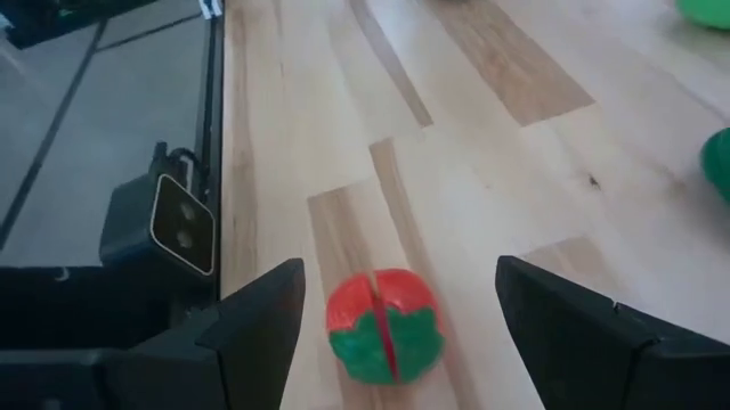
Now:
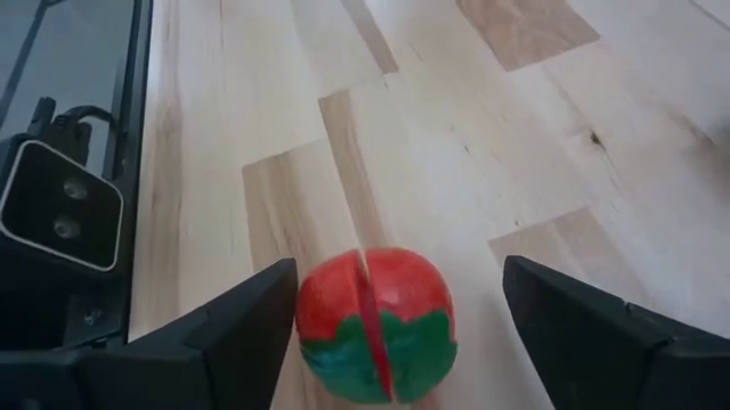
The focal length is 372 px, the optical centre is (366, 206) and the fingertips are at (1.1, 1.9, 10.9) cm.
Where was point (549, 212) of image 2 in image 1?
[554, 238]
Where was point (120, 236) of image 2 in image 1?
[214, 249]
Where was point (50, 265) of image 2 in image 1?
[174, 268]
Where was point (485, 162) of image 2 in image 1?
[504, 198]
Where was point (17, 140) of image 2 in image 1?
[157, 174]
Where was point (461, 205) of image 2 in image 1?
[485, 232]
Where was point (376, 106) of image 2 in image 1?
[416, 152]
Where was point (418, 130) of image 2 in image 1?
[450, 172]
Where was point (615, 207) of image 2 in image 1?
[608, 235]
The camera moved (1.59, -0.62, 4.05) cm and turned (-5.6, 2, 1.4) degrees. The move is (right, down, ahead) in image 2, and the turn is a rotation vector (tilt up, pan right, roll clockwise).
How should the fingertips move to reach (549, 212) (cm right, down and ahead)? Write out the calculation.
In image 1: (554, 238)
Lens distortion: small
With the camera's turn undone = (554, 238) rotated by (5.6, -2, -1.4) degrees = (538, 197)
Disparity in y = 197 − 212 = -15 px
Pixels from centre = 197 − 206 = -9 px
Depth = (focal length × move down − pixels from centre × move ahead) ÷ disparity = (372 × (-0.62) − (-9) × 4.05) ÷ (-15) = (-230.64 − (-36.45)) ÷ (-15) = -194.19 ÷ (-15) = 12.9 cm
Right of the camera = (x − centre x) × depth ÷ focal length = (549 − 366) × 12.9 ÷ 372 = 6.3 cm
Down from the camera = (y − centre y) × depth ÷ focal length = (212 − 206) × 12.9 ÷ 372 = 0.2 cm
Offset = (right, down, depth) − fingertips = (6.3, 0.2, 12.9) − (1.1, 1.9, 10.9) = (5.2, -1.7, 2.0) cm
Is that point where the fingertips would close? no
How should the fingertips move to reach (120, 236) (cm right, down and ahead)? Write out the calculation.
In image 1: (214, 249)
Lens distortion: small
With the camera's turn undone = (214, 249) rotated by (5.6, -2, -1.4) degrees = (200, 217)
Disparity in x = 200 − 120 = 80 px
Pixels from centre = 200 − 366 = -166 px
Depth = (focal length × move right − pixels from centre × move ahead) ÷ disparity = (372 × 1.59 − (-166) × 4.05) ÷ 80 = (591.48 − (-672.3)) ÷ 80 = 1263.78 ÷ 80 = 15.8 cm
Right of the camera ≈ -10.6 cm
Down from the camera ≈ 1.3 cm
Offset = (right, down, depth) − fingertips = (-10.6, 1.3, 15.8) − (1.1, 1.9, 10.9) = (-11.7, -0.6, 4.9) cm
Is that point where the fingertips would close? no
